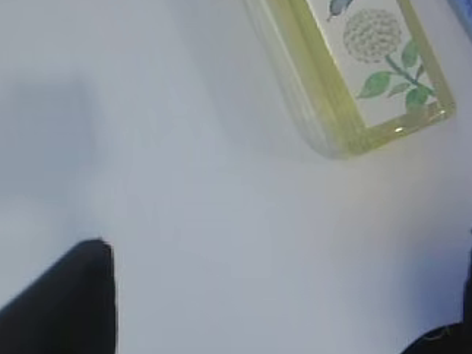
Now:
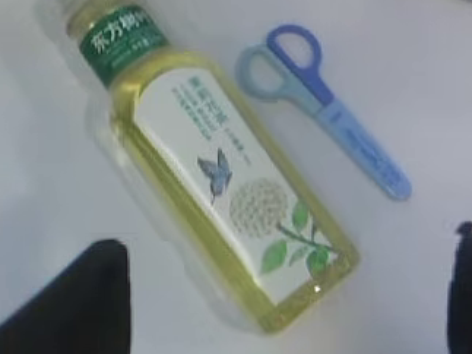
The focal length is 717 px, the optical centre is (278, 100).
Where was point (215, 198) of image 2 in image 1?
[332, 17]
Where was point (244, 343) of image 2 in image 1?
[319, 167]
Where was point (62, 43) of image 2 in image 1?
out of view
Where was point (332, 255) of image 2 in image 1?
[431, 98]
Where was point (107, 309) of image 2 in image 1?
on the gripper
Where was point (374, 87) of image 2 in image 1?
out of view
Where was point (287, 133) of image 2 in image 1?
out of view
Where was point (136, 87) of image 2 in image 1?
out of view
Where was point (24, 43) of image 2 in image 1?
out of view
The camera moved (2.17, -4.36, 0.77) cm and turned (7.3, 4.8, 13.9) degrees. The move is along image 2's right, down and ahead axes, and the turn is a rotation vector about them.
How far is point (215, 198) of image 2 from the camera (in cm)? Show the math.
Match in image 1: (332, 17)
Lens distortion: small
Without the rotation = (332, 17) rotated by (-7.3, -4.8, -13.9) degrees = (262, 105)
Disparity in y = 105 − 198 = -93 px
Pixels from centre = 105 − 100 = 5 px
Depth = (focal length × move down − pixels from centre × move ahead) / disparity = (717 × (-4.36) − 5 × 0.77) / (-93) = (-3126.12 − 3.85) / (-93) = -3129.97 / (-93) = 33.7 cm
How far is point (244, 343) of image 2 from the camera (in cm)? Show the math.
Match in image 1: (319, 167)
Lens distortion: small
Without the rotation = (319, 167) rotated by (-7.3, -4.8, -13.9) degrees = (286, 255)
Disparity in y = 255 − 343 = -88 px
Pixels from centre = 255 − 100 = 155 px
Depth = (focal length × move down − pixels from centre × move ahead) / disparity = (717 × (-4.36) − 155 × 0.77) / (-88) = (-3126.12 − 119.35) / (-88) = -3245.47 / (-88) = 36.9 cm
